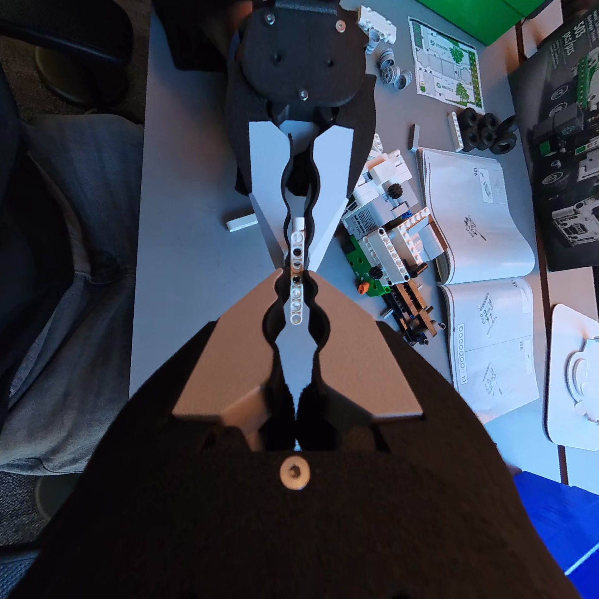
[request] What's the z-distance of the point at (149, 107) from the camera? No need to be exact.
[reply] ~0.22 m
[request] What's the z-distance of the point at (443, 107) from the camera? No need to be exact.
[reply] ~0.37 m
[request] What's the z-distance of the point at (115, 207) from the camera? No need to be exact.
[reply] ~0.32 m
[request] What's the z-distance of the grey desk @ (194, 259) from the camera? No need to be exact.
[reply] ~0.23 m
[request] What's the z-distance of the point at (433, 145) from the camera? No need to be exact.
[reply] ~0.36 m
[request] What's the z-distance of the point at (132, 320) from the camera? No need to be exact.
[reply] ~0.32 m
